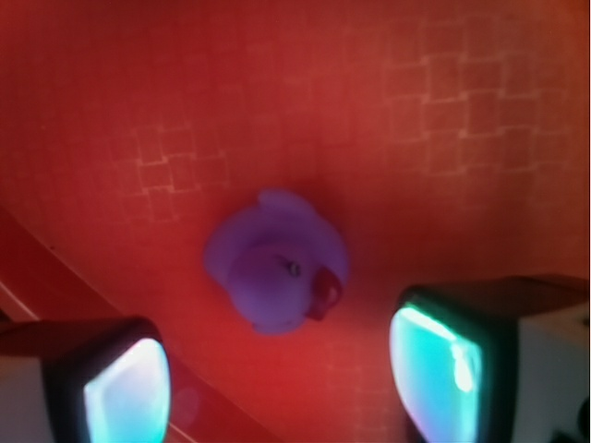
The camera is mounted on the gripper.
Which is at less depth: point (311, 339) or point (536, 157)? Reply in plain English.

Point (536, 157) is closer.

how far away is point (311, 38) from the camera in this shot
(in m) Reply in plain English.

The camera is 0.069 m from point (311, 38).

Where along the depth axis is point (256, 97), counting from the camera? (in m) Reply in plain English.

Its depth is about 0.074 m.

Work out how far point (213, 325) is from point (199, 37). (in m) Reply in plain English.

Somewhere around 0.079 m.

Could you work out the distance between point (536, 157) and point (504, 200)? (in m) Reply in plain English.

Best guess: 0.012 m.

